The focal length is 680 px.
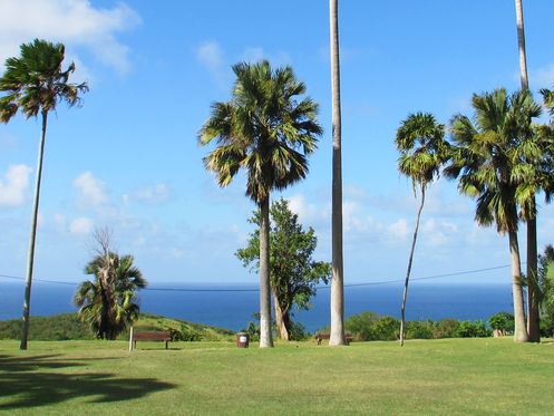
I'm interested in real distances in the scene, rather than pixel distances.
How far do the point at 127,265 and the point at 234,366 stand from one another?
54.7 ft

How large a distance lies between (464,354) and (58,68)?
54.4 feet

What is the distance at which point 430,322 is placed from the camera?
42804 millimetres

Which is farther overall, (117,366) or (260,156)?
(260,156)

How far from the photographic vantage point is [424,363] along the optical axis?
18291mm

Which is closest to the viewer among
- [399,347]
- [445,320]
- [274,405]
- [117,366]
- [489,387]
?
[274,405]

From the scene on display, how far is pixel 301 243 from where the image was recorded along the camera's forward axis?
121ft

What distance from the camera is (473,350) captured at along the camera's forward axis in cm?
2101

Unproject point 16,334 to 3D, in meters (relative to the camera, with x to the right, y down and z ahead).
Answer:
(-19.50, 9.43, 51.67)

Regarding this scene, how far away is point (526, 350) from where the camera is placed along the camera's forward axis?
2024 centimetres

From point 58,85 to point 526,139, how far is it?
1660 centimetres

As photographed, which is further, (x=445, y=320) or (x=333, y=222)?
(x=445, y=320)

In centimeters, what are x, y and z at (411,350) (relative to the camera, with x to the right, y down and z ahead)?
(427, 451, 2138)

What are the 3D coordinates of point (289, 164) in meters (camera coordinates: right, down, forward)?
(0.43, -1.47, 22.98)

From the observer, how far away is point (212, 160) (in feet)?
76.3

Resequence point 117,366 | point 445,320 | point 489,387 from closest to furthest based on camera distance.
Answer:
point 489,387, point 117,366, point 445,320

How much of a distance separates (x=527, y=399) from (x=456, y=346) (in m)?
11.1

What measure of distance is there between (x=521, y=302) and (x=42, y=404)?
1786 cm

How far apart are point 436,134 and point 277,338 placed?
48.7 feet

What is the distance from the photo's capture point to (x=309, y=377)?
50.6 feet

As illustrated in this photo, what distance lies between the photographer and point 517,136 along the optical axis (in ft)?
79.4

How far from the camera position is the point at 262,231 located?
2345 cm

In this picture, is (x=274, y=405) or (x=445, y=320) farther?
(x=445, y=320)
